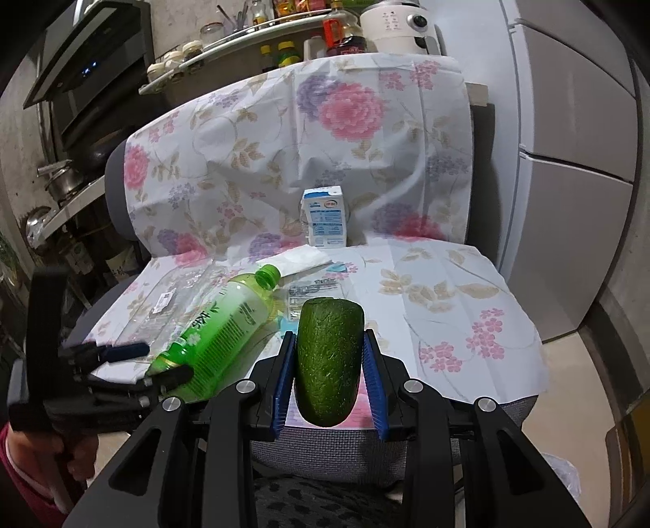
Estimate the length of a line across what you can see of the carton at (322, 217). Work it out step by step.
Actual size: about 6.8 cm
Edge pixels: (307, 219), (345, 216)
Size in the image = sqrt((345 - 307)^2 + (219 - 216)^2) = 38 px
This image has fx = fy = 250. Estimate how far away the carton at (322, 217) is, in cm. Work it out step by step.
Distance = focal length * actual size / size in the image = 250 * 6.8 / 38 = 44.7 cm
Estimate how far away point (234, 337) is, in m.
0.238
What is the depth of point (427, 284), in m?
0.316
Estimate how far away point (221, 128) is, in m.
0.369
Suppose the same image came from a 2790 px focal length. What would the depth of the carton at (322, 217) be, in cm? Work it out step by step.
Distance = focal length * actual size / size in the image = 2790 * 6.8 / 38 = 499.3 cm
